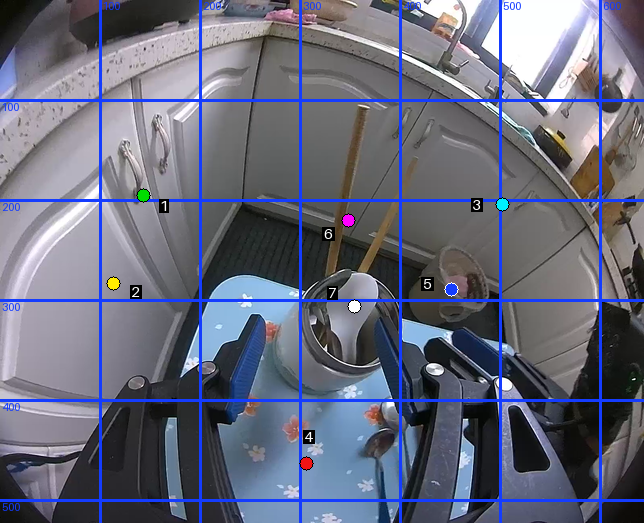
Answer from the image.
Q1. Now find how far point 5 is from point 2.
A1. 35.4 inches

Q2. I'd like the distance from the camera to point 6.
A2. 36.9 inches

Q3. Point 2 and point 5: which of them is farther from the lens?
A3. point 5

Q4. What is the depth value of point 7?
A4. 7.8 inches

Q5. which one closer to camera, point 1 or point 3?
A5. point 1

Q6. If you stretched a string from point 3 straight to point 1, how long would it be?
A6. 39.7 inches

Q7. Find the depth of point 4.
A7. 8.4 inches

